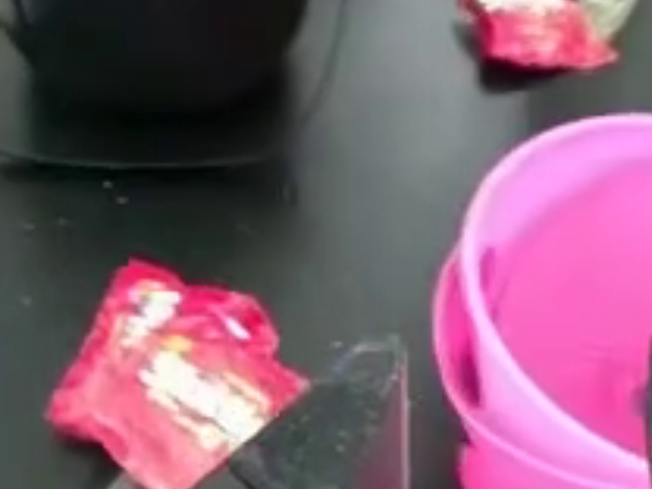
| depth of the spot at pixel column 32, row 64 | 47.7 centimeters |
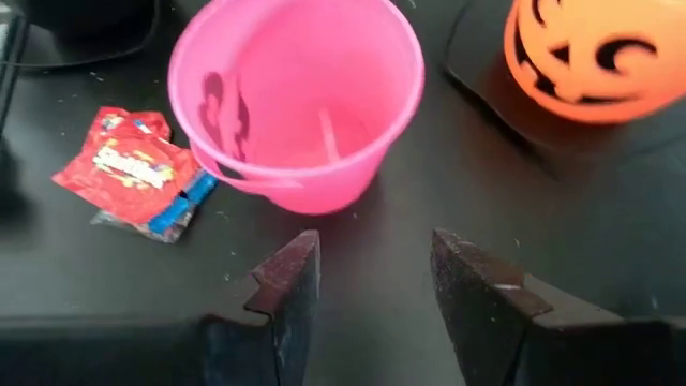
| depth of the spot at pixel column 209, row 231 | 28.2 centimeters |
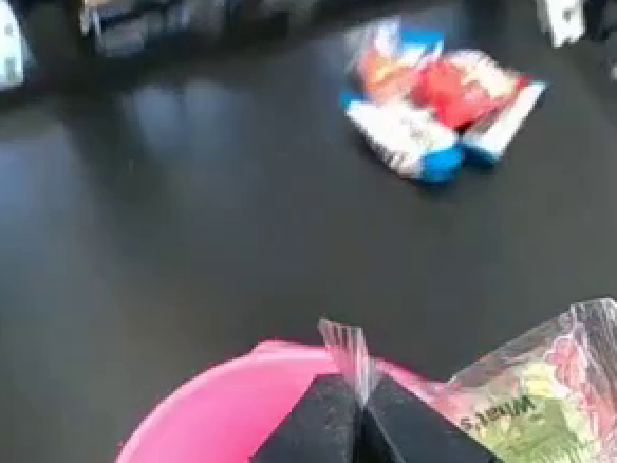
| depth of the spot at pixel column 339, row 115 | 50.7 centimeters |
